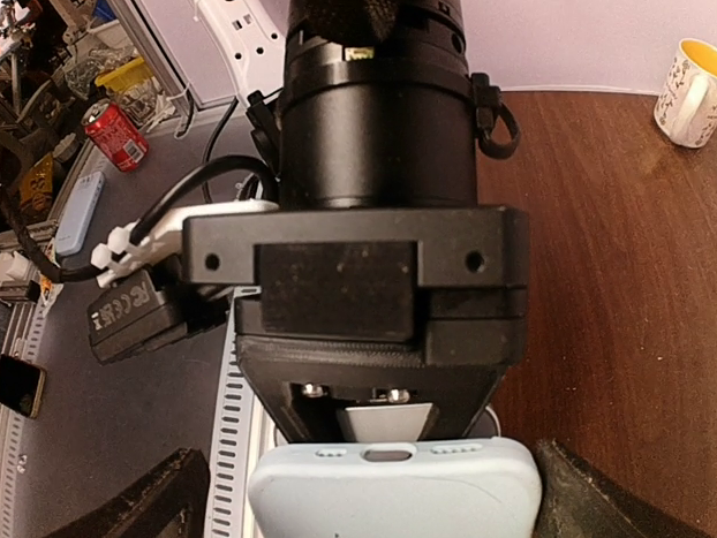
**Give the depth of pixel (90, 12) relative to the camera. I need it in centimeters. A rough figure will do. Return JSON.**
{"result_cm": 74}

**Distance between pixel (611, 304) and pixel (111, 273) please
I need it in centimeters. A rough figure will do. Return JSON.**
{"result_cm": 38}

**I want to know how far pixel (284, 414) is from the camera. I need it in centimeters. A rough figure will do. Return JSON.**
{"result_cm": 9}

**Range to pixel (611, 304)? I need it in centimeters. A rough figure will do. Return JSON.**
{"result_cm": 31}

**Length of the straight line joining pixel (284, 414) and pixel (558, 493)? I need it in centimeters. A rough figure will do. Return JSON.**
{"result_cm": 7}

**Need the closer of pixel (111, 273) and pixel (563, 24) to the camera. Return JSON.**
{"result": "pixel (111, 273)"}

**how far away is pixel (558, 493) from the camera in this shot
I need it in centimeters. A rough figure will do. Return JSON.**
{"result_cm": 8}

